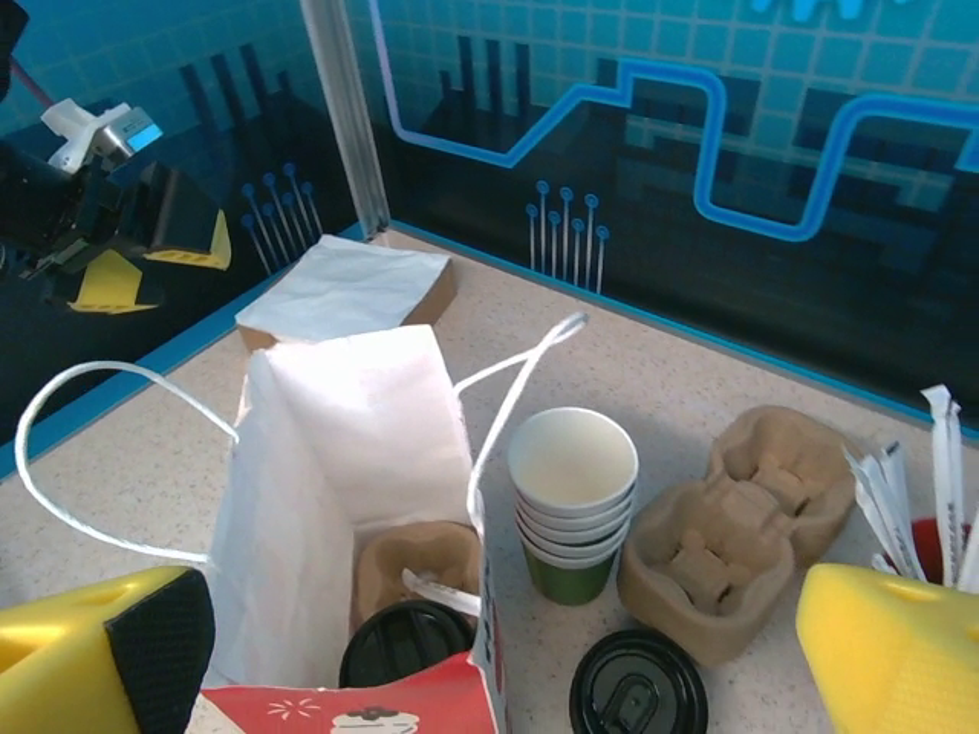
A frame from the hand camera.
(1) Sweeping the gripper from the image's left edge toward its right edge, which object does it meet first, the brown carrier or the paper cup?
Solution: The paper cup
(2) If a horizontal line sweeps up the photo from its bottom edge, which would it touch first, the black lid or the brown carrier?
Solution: The black lid
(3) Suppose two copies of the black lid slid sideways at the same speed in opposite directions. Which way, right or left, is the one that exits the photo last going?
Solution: Left
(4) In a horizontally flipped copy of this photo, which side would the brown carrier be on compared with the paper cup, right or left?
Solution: Left
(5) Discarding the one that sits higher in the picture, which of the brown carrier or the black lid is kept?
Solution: The black lid
